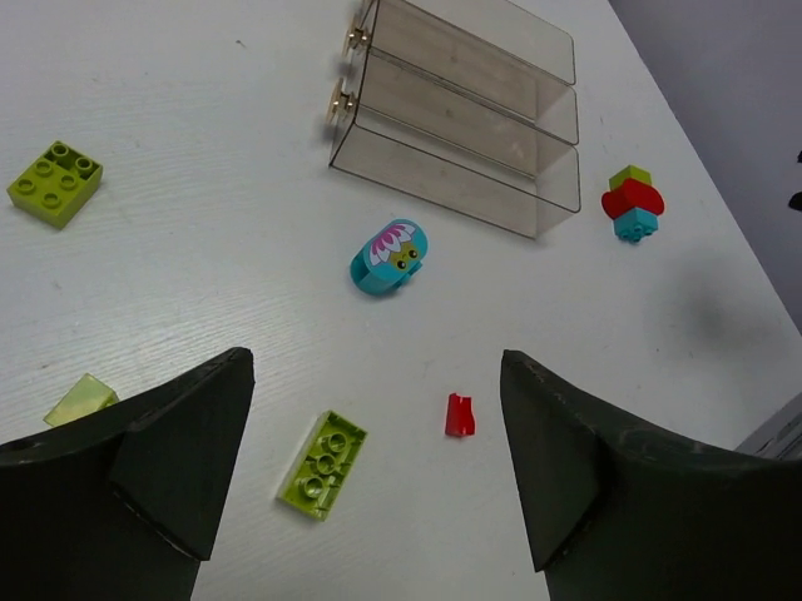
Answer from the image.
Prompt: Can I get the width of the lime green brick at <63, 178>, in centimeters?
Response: The width across the lime green brick at <63, 178> works out to 4.9 cm.

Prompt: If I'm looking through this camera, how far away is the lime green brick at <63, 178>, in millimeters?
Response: The distance between the lens and the lime green brick at <63, 178> is 312 mm.

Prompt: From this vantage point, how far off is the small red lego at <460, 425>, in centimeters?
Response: From where the picture was taken, the small red lego at <460, 425> is about 38.3 cm away.

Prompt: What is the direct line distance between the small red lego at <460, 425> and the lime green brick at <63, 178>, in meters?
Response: The small red lego at <460, 425> and the lime green brick at <63, 178> sit about 0.324 m from each other.

